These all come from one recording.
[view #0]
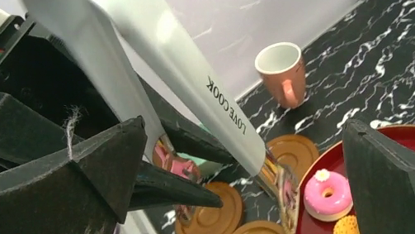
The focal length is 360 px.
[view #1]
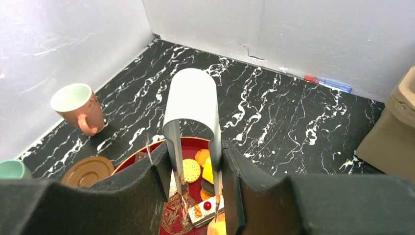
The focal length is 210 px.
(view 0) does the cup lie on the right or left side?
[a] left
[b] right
[b]
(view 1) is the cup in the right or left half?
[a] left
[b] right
[a]
